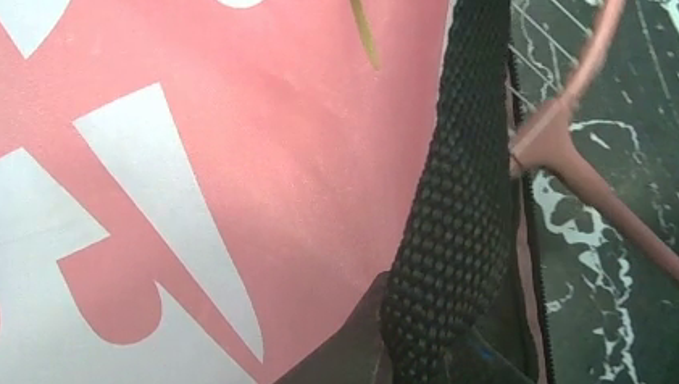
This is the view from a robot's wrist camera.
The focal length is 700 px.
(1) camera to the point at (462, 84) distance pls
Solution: The point at (462, 84) sits about 12.1 cm away.
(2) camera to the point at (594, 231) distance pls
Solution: The point at (594, 231) sits about 30.8 cm away.
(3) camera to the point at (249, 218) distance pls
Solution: The point at (249, 218) sits about 25.3 cm away.
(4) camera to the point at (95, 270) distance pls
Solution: The point at (95, 270) sits about 25.5 cm away.
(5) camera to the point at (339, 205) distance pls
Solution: The point at (339, 205) sits about 24.5 cm away.
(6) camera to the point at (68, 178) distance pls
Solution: The point at (68, 178) sits about 25.9 cm away.
